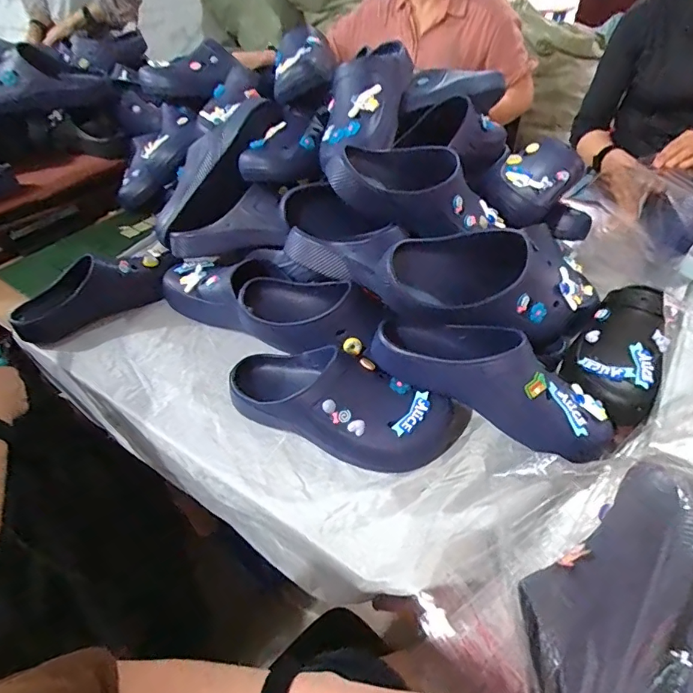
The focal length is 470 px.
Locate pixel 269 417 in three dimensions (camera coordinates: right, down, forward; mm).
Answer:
(-98, 89, 596)

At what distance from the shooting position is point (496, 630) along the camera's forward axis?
42.1 centimetres

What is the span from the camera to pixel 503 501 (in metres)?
0.51

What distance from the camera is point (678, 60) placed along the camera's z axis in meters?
1.06

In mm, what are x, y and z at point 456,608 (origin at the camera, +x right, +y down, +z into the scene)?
(103, 247, 444)

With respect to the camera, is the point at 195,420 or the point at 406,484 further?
the point at 195,420

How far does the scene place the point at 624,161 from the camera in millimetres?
1101

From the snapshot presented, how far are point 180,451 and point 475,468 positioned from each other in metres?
0.37

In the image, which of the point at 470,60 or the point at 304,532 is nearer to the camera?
the point at 304,532

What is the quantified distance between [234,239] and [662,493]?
0.68 meters

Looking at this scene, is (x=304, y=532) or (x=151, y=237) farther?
(x=151, y=237)

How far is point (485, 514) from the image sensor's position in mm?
501

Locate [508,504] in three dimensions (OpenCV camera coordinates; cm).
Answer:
(17.4, 17.0, 50.8)

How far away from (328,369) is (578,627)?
1.105ft

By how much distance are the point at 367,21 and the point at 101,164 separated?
2.889 ft

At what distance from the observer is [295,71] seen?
2.608 ft

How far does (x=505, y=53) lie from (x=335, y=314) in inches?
41.57

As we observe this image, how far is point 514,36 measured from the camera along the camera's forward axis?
122.2 centimetres

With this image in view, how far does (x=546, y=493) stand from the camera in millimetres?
513

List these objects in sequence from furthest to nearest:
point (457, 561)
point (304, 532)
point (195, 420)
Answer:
1. point (195, 420)
2. point (304, 532)
3. point (457, 561)

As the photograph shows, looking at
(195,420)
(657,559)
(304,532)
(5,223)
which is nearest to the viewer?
(657,559)

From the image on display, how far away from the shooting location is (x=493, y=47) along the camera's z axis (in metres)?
1.24

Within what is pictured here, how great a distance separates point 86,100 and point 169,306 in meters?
0.57
